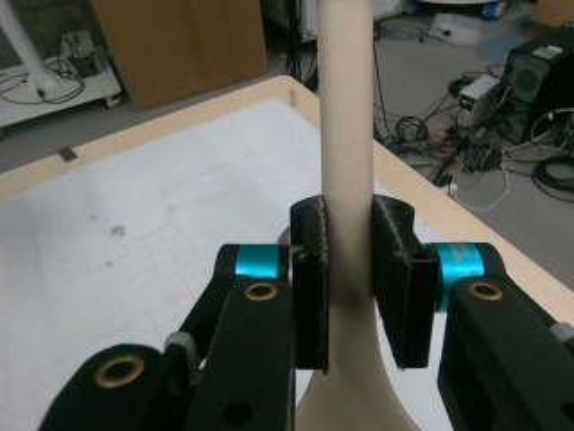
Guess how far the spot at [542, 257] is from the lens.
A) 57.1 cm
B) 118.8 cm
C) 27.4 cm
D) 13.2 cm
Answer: B
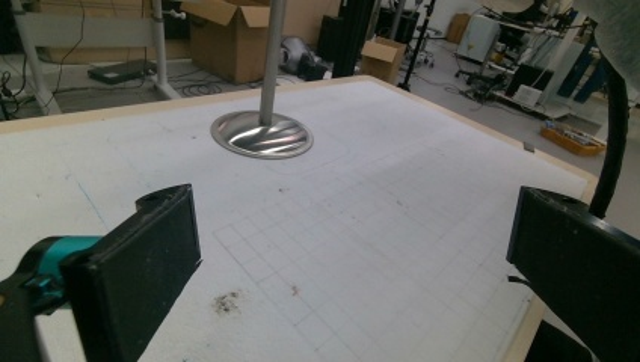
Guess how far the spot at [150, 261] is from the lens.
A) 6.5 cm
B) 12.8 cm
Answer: A
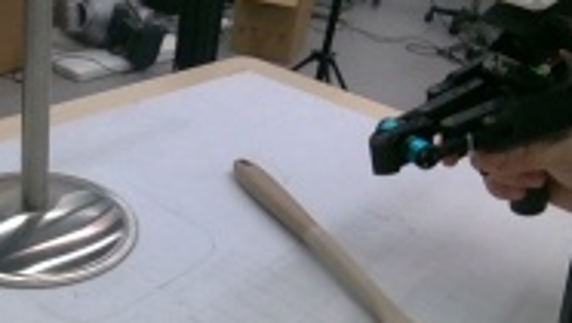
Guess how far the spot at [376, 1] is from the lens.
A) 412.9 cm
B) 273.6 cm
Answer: A
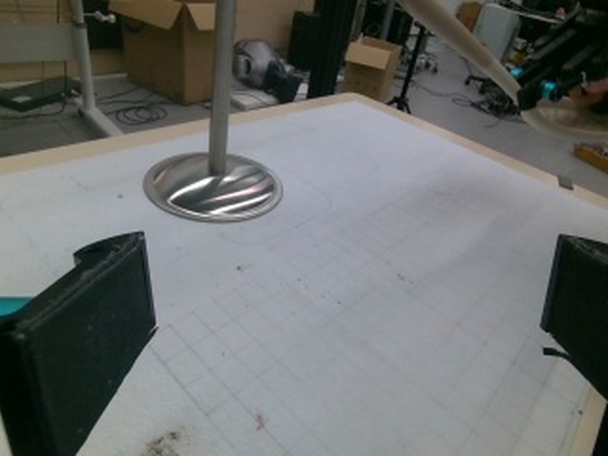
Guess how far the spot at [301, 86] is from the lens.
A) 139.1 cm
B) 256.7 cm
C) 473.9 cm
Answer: B
